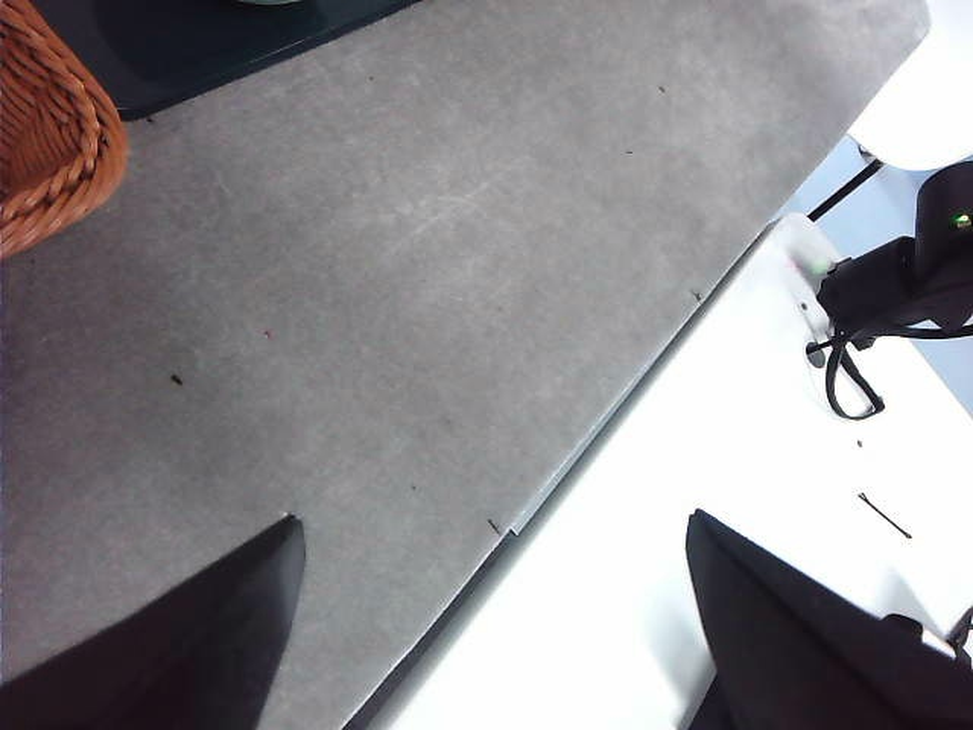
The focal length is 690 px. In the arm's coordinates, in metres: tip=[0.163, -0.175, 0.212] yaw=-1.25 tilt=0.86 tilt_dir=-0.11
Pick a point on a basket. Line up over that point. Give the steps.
Basket: pixel (46, 137)
Where the gripper would land: (298, 606)
Error right in the image ≈ -0.115 m
Error up in the image ≈ 0.152 m
Image right, in the arm's axes = (cos(yaw), sin(yaw)) = (cos(-1.25), sin(-1.25)) = (0.315, -0.949)
Image up, in the arm's axes = (-sin(yaw), cos(yaw)) = (0.949, 0.315)
Move = error right · image right + error up · image up = -0.115 · (0.315, -0.949) + 0.152 · (0.949, 0.315) = (0.108, 0.157) m
Goal = tip + move = (0.163, -0.175) + (0.108, 0.157) = (0.271, -0.018) m
Distance to move = √(0.108² + 0.157²) = 0.191 m
Already lined up (within 0.02 m)? 0.191 ≥ 0.02, so no
